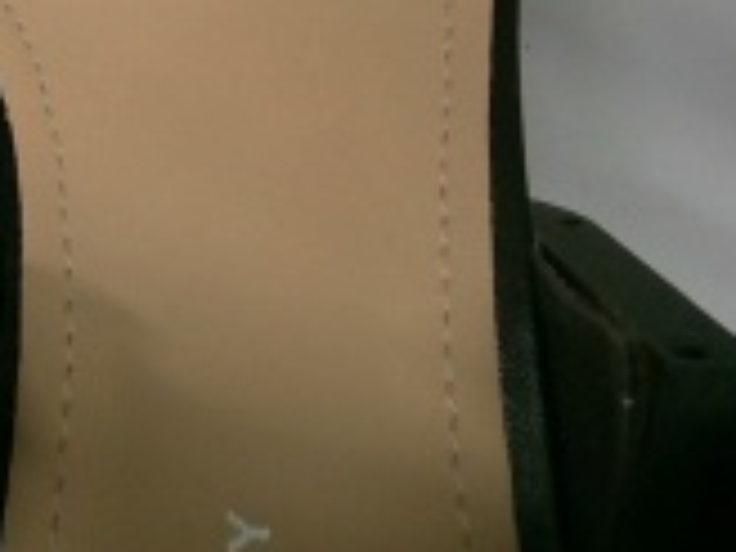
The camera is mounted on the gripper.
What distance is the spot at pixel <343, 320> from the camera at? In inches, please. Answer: Close to 3 inches.
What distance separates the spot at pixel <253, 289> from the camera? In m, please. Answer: It's about 0.08 metres away.
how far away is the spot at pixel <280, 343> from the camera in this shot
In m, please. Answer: 0.08 metres from the camera.
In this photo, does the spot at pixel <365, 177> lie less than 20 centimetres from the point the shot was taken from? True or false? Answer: True
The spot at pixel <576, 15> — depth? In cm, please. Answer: Depth: 13 centimetres.
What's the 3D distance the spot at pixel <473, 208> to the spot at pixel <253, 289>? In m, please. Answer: roughly 0.02 metres
